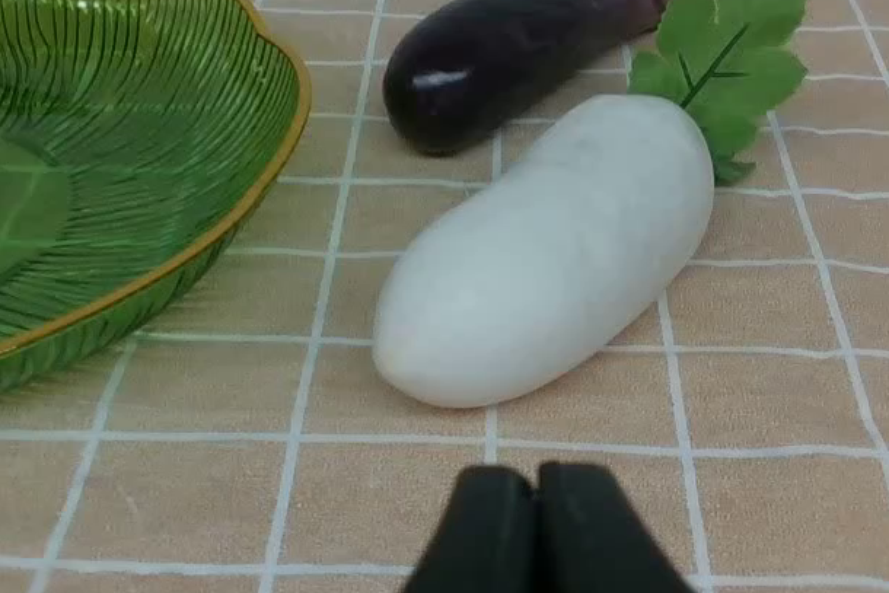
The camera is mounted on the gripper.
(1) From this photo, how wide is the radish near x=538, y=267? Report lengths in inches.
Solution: 2 inches
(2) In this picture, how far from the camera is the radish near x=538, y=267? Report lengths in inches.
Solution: 12 inches
